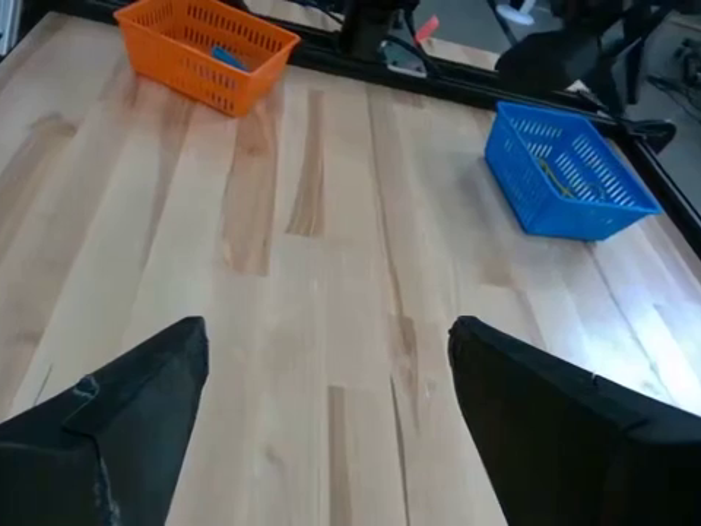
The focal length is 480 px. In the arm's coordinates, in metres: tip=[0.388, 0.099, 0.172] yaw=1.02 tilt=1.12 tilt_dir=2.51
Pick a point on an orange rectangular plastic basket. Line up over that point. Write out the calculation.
Orange rectangular plastic basket: pixel (184, 67)
Going straight down, the gripper lands: below the image
Gap right in the image ≈ -0.092 m
Gap up in the image ≈ 0.380 m
Image right, in the arm's axes = (cos(yaw), sin(yaw)) = (cos(1.02), sin(1.02)) = (0.523, 0.852)
Image up, in the arm's axes = (-sin(yaw), cos(yaw)) = (-0.852, 0.523)
Move = gap right * image right + gap up * image up = -0.092 * (0.523, 0.852) + 0.380 * (-0.852, 0.523) = (-0.372, 0.120) m
New position = tip + move = (0.388, 0.099) + (-0.372, 0.120) = (0.016, 0.219) m
Distance to move = sqrt((-0.372)^2 + 0.120^2) = 0.391 m
Lined up before moving (within 0.02 m)? 0.391 >= 0.02, so no
